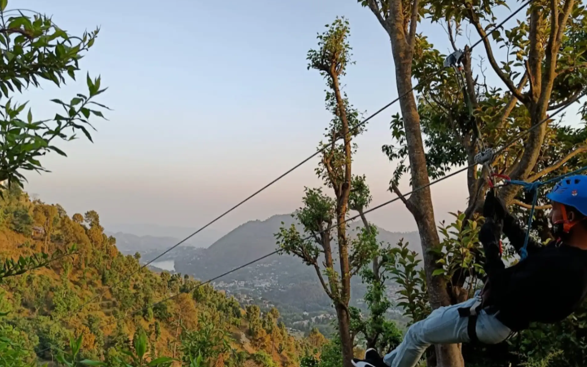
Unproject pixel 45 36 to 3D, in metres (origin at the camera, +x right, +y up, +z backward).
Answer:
(-0.82, 0.48, -1.43)

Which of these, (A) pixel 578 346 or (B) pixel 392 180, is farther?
(A) pixel 578 346

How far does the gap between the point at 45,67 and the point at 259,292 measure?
31.1m

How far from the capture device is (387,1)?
426 cm

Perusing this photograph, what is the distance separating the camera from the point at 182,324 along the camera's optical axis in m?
23.7

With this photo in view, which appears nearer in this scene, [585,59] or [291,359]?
[585,59]

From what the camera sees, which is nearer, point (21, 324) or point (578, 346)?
point (578, 346)

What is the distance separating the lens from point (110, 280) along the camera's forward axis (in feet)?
77.6

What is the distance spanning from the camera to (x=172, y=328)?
23.7 metres

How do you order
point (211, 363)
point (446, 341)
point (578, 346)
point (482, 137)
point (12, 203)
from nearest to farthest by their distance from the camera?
point (446, 341), point (482, 137), point (578, 346), point (211, 363), point (12, 203)

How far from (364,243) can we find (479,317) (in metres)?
4.50

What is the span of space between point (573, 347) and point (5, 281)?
5.53 meters

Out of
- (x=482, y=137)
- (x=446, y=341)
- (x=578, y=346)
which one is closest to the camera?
(x=446, y=341)

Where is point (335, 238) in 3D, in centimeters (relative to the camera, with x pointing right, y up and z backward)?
(69, -90, -692)

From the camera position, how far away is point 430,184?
3.06 meters

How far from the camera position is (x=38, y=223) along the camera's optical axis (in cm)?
2474

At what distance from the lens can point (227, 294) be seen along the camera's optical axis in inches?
1223

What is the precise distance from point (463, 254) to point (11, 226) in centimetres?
2535

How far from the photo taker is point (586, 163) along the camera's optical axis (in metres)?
3.83

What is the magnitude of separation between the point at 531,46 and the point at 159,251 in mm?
21967

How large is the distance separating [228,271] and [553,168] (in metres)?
3.31

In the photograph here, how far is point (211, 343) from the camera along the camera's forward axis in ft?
35.7

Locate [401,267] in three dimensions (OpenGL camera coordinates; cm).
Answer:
(102, -80, -400)
